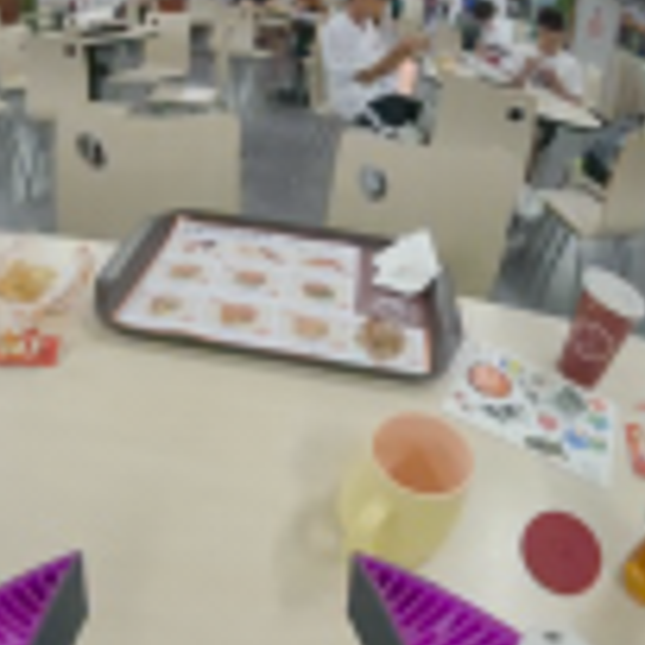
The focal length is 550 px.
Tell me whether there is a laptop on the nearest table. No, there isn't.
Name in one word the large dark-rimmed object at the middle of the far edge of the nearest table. Tray
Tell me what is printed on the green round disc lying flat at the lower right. The round disc at the lower right is dark red, not green, and no print can be made out on it.
In this picture, how far from the camera is the point seen at (9, 294)? 0.552 m.
